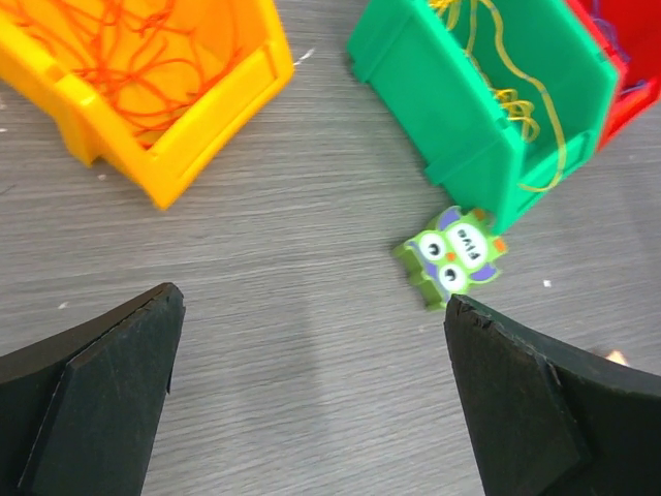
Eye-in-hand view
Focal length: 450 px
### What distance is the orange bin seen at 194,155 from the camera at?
23.1 centimetres.

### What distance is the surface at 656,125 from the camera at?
43.1 centimetres.

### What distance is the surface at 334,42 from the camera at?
32.6 centimetres.

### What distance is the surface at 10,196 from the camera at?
22.6 centimetres.

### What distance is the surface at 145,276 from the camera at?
23.8 centimetres.

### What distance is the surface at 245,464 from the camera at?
22.8 centimetres.

